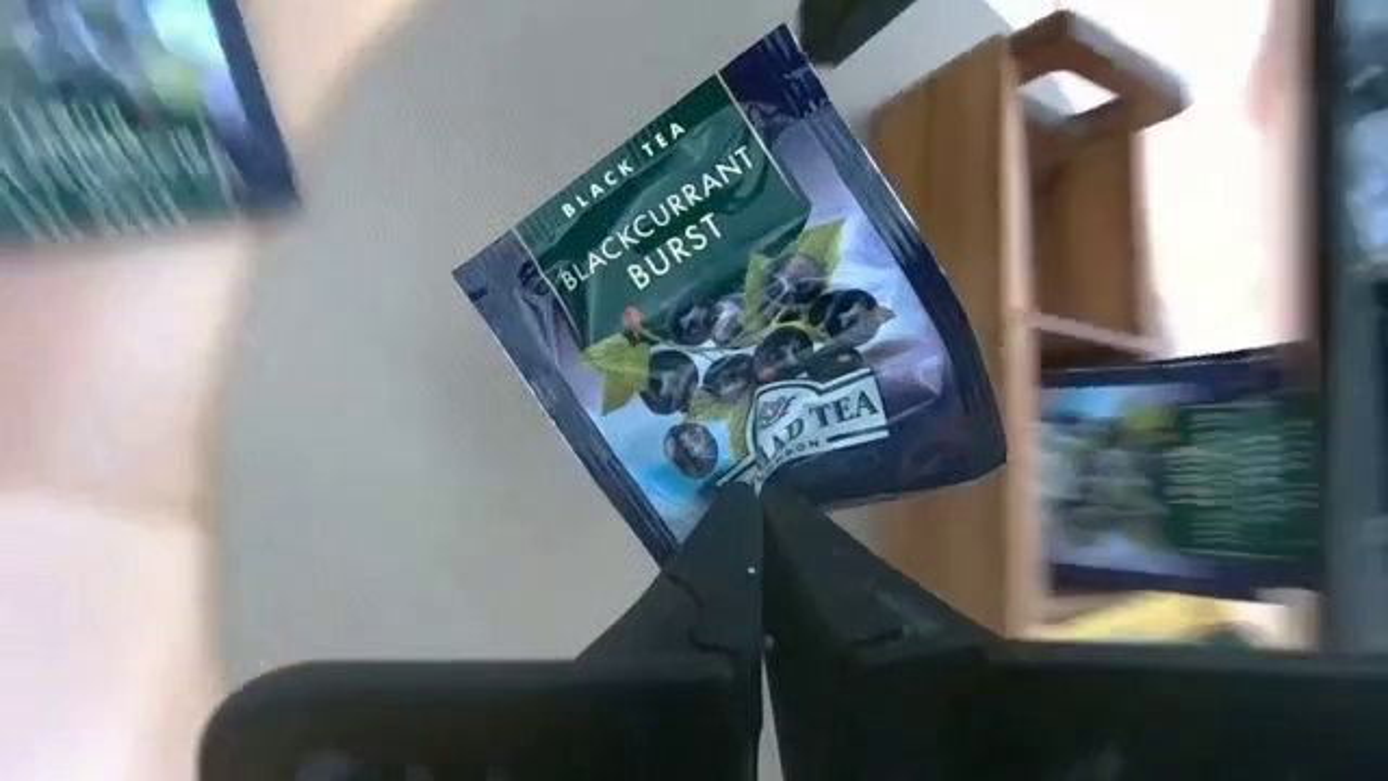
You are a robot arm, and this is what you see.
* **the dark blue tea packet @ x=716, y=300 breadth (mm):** 64
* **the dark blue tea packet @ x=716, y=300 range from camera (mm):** 110
